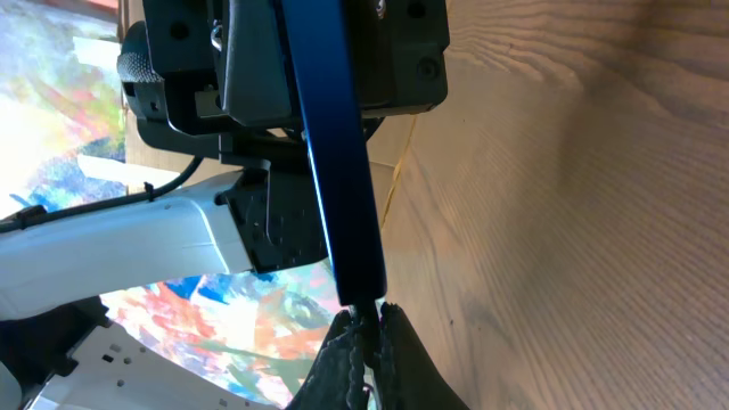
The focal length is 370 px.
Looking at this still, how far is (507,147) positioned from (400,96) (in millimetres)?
255

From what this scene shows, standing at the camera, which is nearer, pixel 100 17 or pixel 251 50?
pixel 251 50

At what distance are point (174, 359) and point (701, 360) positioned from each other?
1.229 metres

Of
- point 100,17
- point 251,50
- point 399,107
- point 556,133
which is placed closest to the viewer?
point 251,50

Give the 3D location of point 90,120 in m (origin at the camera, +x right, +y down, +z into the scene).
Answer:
(-0.590, -0.181, 0.799)

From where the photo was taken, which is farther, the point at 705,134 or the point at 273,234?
the point at 273,234

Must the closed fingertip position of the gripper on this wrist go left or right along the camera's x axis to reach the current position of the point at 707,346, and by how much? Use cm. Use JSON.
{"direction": "right", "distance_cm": 13.9}

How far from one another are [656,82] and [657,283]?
10.8 cm

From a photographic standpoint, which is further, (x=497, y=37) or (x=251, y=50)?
(x=497, y=37)

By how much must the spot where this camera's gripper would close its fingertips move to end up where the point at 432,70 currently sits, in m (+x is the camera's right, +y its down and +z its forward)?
(0.025, -0.081, 0.034)

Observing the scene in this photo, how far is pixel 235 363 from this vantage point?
109.0 cm

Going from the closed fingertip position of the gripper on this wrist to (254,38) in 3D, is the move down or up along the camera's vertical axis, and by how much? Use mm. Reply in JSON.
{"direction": "up", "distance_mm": 74}

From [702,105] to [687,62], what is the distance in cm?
2.8

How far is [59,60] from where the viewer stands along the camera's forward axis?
2.468 ft

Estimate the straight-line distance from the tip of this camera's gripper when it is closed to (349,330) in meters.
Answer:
0.017

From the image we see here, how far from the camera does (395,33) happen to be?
125 mm

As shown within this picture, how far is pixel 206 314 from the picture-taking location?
1.016 m

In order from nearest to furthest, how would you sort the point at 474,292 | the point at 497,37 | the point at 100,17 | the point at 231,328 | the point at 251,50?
the point at 251,50
the point at 474,292
the point at 497,37
the point at 100,17
the point at 231,328

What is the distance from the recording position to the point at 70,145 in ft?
2.697

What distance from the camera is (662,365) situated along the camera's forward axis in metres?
0.163

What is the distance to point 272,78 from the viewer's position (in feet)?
0.320

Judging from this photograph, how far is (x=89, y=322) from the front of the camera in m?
0.299

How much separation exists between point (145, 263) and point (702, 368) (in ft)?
0.982

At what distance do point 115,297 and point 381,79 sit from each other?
3.785ft

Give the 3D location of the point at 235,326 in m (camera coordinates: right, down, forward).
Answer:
(-0.352, 0.345, 1.031)

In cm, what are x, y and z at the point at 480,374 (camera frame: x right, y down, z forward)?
(10.1, 14.5, 31.2)

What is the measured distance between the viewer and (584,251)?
223 millimetres
